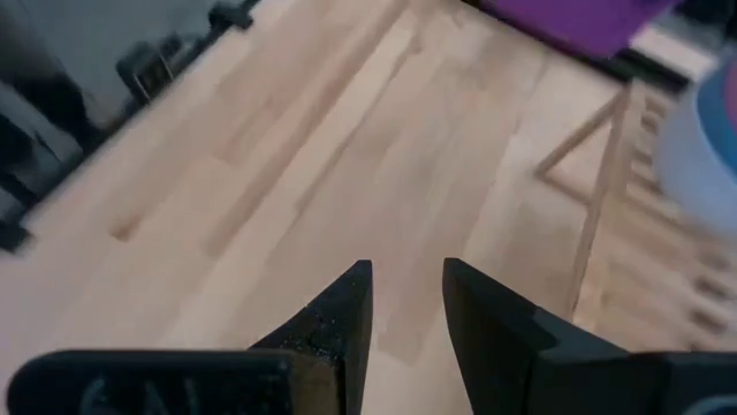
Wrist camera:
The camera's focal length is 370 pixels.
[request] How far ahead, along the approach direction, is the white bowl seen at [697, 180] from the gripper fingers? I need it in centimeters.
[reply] roughly 15.1 centimetres
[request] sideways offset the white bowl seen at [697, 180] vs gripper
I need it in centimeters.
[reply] 21.6 centimetres right
